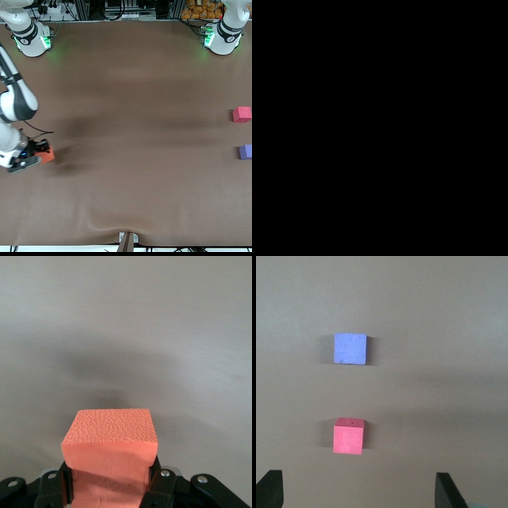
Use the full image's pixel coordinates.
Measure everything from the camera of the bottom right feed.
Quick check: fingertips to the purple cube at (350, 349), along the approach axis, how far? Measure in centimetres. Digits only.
35.4

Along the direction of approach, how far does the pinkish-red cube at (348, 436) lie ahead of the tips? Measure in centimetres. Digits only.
36.7

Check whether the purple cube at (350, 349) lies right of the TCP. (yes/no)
no

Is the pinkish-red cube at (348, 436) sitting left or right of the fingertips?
left

